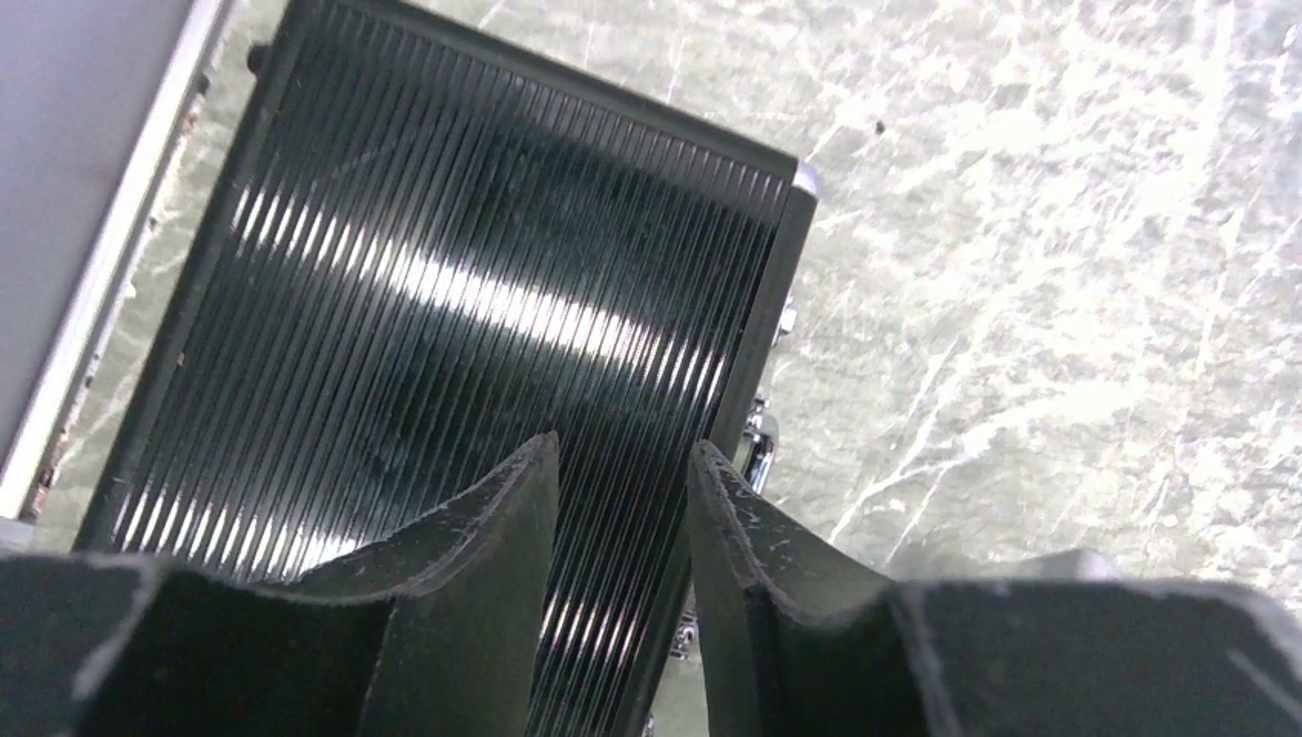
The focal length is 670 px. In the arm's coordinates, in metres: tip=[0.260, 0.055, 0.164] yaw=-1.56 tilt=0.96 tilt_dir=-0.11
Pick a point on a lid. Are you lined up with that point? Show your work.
Lid: at (462, 306)
Spot straight below the gripper: (590, 436)
Offset right in the picture: about -0.046 m
Offset up in the picture: about 0.045 m
Picture right, in the arm's axes = (cos(yaw), sin(yaw)) = (cos(-1.56), sin(-1.56)) = (0.011, -1.000)
Picture up, in the arm's axes = (-sin(yaw), cos(yaw)) = (1.000, 0.011)
Move = offset right * picture right + offset up * picture up = -0.046 * (0.011, -1.000) + 0.045 * (1.000, 0.011) = (0.044, 0.046) m
New position = tip + move = (0.260, 0.055) + (0.044, 0.046) = (0.304, 0.101) m
Distance to move = sqrt(0.044^2 + 0.046^2) = 0.064 m
Lined up (within 0.02 m)? 0.064 >= 0.02, so no
